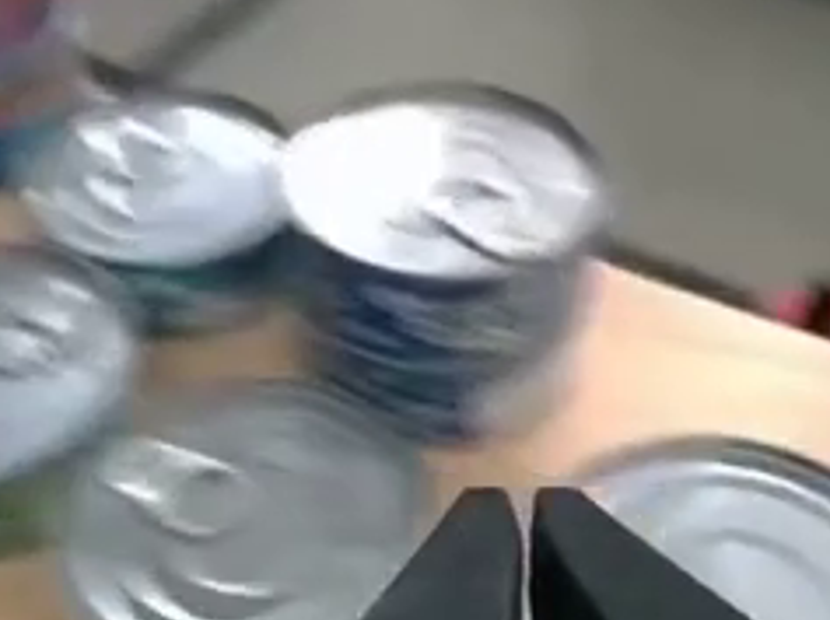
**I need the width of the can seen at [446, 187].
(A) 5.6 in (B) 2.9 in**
B

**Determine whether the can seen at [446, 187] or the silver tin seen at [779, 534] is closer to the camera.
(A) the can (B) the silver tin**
B

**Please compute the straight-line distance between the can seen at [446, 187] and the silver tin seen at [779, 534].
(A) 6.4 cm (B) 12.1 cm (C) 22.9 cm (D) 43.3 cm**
B

